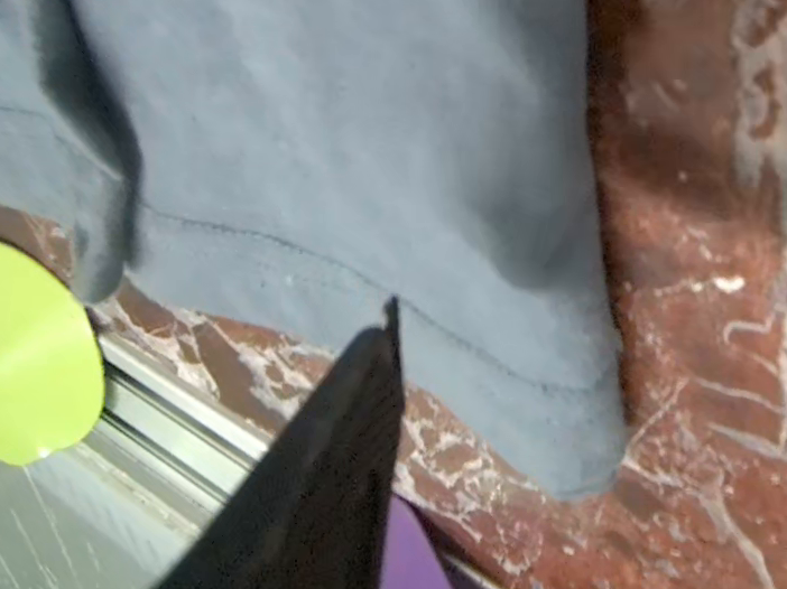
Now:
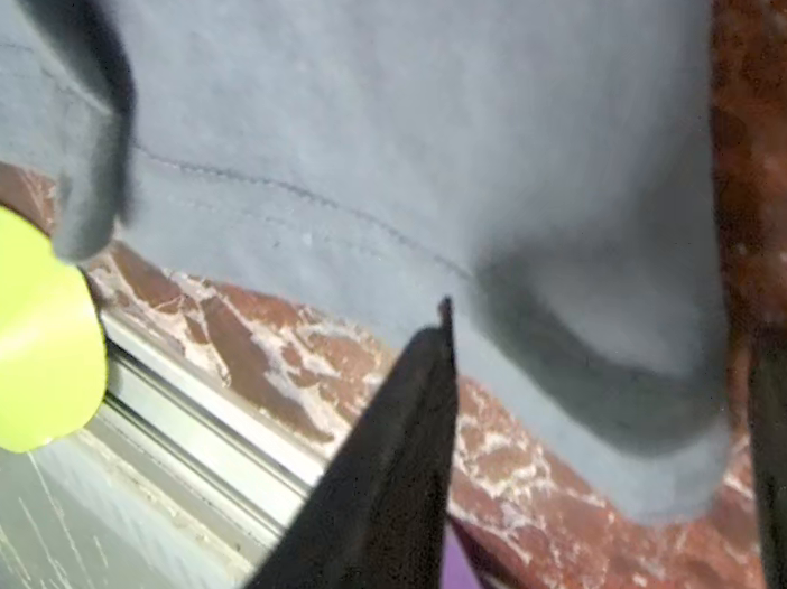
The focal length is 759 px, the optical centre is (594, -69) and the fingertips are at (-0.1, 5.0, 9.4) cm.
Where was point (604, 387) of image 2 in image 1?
[528, 395]
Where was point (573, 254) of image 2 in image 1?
[499, 294]
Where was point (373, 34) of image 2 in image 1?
[340, 126]
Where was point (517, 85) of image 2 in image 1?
[447, 174]
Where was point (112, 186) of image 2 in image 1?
[123, 238]
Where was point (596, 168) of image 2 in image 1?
[509, 234]
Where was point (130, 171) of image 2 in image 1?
[138, 225]
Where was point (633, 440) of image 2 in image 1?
[550, 435]
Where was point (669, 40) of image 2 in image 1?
[552, 150]
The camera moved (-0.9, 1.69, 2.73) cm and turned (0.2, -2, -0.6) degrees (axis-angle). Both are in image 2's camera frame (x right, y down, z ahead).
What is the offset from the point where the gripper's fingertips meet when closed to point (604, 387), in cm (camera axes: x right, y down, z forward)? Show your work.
Match in image 1: (528, 395)
Lens distortion: small
Without the rotation = (528, 395) rotated by (-0.2, 2, 0.6) degrees = (550, 397)
Shift in x = 550 - 604 = -54 px
Pixels from centre = 550 - 594 = -44 px
Depth = (focal length * move right - pixels from centre * move ahead) / shift = (759 * (-0.9) - (-44) * 2.73) / (-54) = (-683.1 - (-120.12)) / (-54) = -562.98 / (-54) = 10.4 cm
Right of the camera ≈ 0.1 cm
Down from the camera ≈ 5.9 cm
Offset = (right, down, depth) - fingertips = (0.1, 5.9, 10.4) - (-0.1, 5.0, 9.4) = (0.2, 0.9, 1.0) cm
Between the fingers? maybe
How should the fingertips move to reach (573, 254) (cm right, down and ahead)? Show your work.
Match in image 1: (499, 294)
Lens distortion: small
Without the rotation = (499, 294) rotated by (-0.2, 2, 0.6) degrees = (522, 295)
Shift in x = 522 - 573 = -51 px
Pixels from centre = 522 - 594 = -72 px
Depth = (focal length * move right - pixels from centre * move ahead) / shift = (759 * (-0.9) - (-72) * 2.73) / (-51) = (-683.1 - (-196.56)) / (-51) = -486.54 / (-51) = 9.5 cm
Right of the camera ≈ -0.3 cm
Down from the camera ≈ 3.8 cm
Offset = (right, down, depth) - fingertips = (-0.3, 3.8, 9.5) - (-0.1, 5.0, 9.4) = (-0.2, -1.2, 0.1) cm
Between the fingers? maybe
